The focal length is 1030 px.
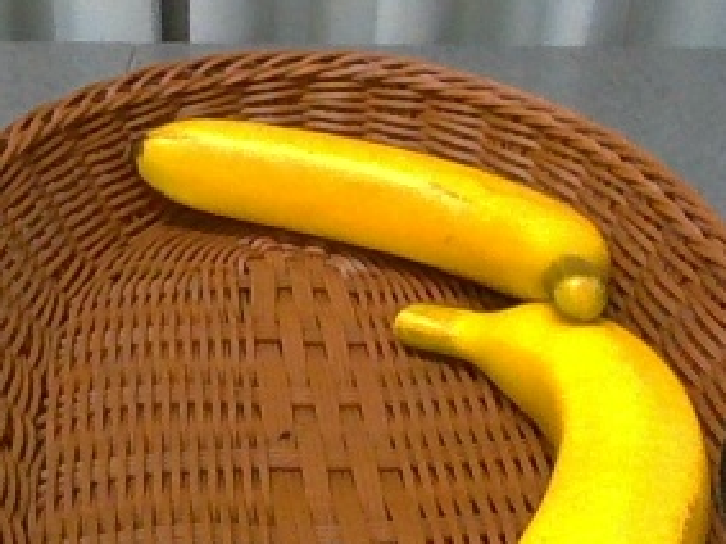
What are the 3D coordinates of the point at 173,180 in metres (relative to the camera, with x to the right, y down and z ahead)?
(-0.073, -0.035, 0.384)

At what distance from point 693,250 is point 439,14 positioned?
1.205 feet

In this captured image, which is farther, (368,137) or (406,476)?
(368,137)

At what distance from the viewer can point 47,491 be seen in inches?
10.97

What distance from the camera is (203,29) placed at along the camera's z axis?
628mm

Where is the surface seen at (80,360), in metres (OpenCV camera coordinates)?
(-0.093, 0.029, 0.329)

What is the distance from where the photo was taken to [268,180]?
0.38m

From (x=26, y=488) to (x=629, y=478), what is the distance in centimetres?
15.7

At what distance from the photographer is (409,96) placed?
414mm

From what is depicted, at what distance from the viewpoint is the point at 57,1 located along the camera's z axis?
0.62m

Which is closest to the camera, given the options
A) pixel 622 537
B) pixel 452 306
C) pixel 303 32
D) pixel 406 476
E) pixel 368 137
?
pixel 622 537

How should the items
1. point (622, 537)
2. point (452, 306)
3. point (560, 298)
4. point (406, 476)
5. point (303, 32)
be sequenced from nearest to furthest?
1. point (622, 537)
2. point (406, 476)
3. point (560, 298)
4. point (452, 306)
5. point (303, 32)

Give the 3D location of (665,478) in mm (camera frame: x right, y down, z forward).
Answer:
(72, 50, 266)

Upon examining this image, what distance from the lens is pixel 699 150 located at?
535mm

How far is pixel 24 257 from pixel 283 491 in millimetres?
124

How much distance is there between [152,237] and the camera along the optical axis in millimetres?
395

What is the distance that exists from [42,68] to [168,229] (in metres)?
0.22

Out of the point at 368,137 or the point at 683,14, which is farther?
the point at 683,14

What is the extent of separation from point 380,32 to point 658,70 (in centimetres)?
16.6

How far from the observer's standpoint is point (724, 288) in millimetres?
313

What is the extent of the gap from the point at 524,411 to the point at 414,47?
37.2cm

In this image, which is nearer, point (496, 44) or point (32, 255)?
point (32, 255)

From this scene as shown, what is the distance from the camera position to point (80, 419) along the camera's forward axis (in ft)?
1.00
